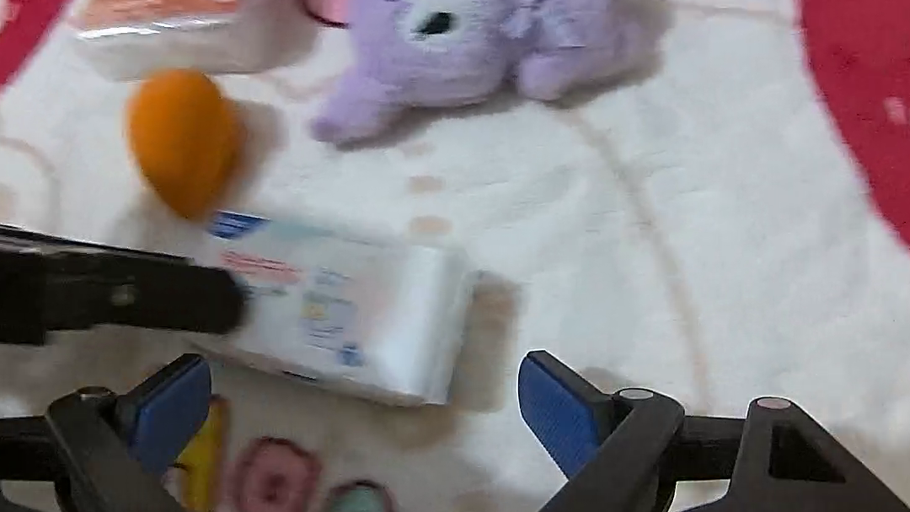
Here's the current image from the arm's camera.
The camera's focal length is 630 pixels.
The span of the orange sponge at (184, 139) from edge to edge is 0.049 m.
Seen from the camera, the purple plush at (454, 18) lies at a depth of 0.196 m.
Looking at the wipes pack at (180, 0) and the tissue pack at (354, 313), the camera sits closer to the tissue pack.
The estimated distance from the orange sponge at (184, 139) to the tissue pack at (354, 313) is 0.089 m.
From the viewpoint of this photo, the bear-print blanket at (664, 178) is 0.189 m away.
